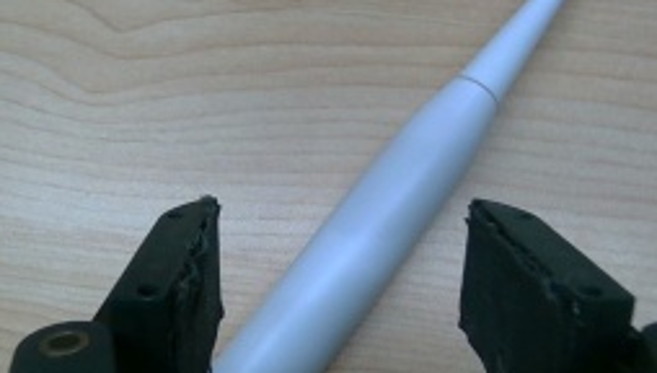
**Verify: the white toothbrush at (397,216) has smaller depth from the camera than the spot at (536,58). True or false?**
true

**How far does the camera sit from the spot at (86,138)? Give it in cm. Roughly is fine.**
Estimated at 19 cm.

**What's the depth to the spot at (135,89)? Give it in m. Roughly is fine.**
It's about 0.19 m away.

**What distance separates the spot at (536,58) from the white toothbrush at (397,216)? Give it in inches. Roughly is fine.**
About 3 in apart.

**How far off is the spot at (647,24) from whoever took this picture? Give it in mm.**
Somewhere near 188 mm.

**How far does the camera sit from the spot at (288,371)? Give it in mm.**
The depth is 146 mm.

